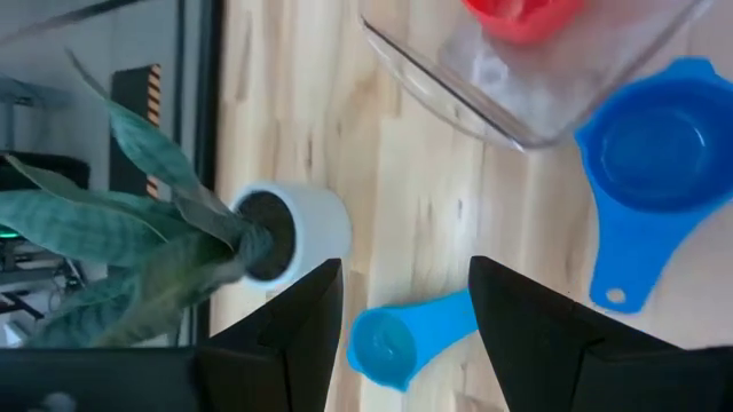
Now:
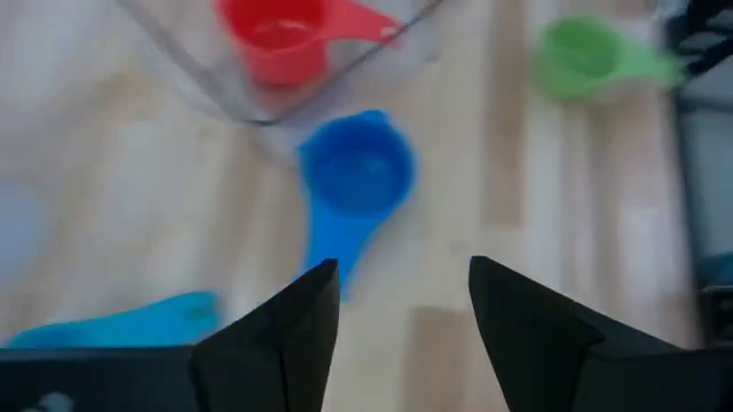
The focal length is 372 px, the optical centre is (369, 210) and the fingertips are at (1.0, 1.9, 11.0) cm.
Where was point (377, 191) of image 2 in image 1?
[693, 172]
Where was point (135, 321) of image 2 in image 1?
[437, 314]
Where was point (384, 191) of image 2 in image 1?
[703, 173]
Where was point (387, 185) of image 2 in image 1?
[709, 164]
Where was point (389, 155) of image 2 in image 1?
[715, 115]
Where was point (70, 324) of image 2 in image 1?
[387, 310]
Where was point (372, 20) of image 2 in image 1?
out of view
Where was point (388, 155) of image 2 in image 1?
[713, 115]
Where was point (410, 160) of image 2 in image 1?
out of view
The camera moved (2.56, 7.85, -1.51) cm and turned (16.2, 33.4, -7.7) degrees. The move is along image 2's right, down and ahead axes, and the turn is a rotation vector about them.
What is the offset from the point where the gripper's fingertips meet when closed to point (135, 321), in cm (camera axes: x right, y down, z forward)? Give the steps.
Match in image 1: (437, 314)
Lens distortion: small
Corrected for the turn = (437, 314) rotated by (-16.2, -33.4, 7.7) degrees = (175, 453)
Parallax in y = 453 − 321 = 132 px
Pixels from centre = 453 − 210 = 243 px
Depth = (focal length × move down − pixels from centre × move ahead) / parallax = (372 × 7.85 − 243 × (-1.51)) / 132 = (2920.2 − (-366.93)) / 132 = 3287.13 / 132 = 24.9 cm
Right of the camera ≈ -15.9 cm
Down from the camera ≈ 7.5 cm
Offset = (right, down, depth) − fingertips = (-15.9, 7.5, 24.9) − (1.0, 1.9, 11.0) = (-16.9, 5.6, 13.9) cm
Between the fingers? no
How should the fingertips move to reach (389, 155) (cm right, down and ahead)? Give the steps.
Match in image 1: (715, 115)
Lens distortion: small
Corrected for the turn = (715, 115) rotated by (-16.2, -33.4, 7.7) degrees = (430, 257)
Parallax in y = 257 − 155 = 102 px
Pixels from centre = 257 − 210 = 47 px
Depth = (focal length × move down − pixels from centre × move ahead) / parallax = (372 × 7.85 − 47 × (-1.51)) / 102 = (2920.2 − (-70.97)) / 102 = 2991.17 / 102 = 29.3 cm
Right of the camera = (x − centre x) × depth / focal length = (389 − 369) × 29.3 / 372 = 1.6 cm
Down from the camera = (y − centre y) × depth / focal length = (155 − 210) × 29.3 / 372 = -4.3 cm
Offset = (right, down, depth) − fingertips = (1.6, -4.3, 29.3) − (1.0, 1.9, 11.0) = (0.6, -6.2, 18.3) cm
Between the fingers? no
